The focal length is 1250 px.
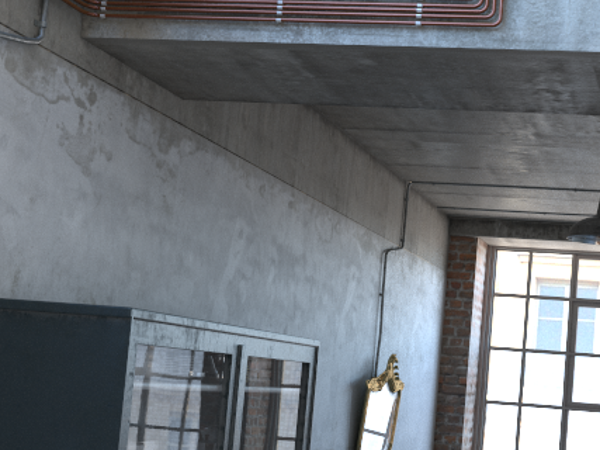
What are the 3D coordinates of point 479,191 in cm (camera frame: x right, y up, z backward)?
(165, 31, -1137)

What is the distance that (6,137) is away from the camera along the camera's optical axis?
486cm

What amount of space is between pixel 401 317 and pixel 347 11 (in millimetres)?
6502

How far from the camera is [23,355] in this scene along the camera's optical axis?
15.2 ft

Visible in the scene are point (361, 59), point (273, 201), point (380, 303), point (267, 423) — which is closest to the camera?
point (361, 59)

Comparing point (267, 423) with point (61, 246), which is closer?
point (61, 246)

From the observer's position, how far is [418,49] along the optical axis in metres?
4.97

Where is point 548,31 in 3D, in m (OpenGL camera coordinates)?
(0.96, 0.75, -4.78)

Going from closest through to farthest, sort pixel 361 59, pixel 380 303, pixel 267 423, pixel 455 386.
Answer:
pixel 361 59 < pixel 267 423 < pixel 380 303 < pixel 455 386

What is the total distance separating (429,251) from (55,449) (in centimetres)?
804

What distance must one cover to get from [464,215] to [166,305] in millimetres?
7161

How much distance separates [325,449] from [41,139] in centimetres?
465

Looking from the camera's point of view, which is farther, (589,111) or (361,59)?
(589,111)

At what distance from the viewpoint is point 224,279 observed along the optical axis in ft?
23.1

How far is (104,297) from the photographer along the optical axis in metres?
5.68

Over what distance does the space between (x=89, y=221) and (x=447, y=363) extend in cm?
811

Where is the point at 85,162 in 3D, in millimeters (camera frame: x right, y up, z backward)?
(-900, 262, -5455)

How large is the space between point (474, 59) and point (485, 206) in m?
7.29

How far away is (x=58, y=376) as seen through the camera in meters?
4.59

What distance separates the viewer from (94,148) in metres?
5.53

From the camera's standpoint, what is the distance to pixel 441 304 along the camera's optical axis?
13.1 m

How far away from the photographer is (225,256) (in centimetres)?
705

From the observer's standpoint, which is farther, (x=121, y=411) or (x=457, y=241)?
(x=457, y=241)
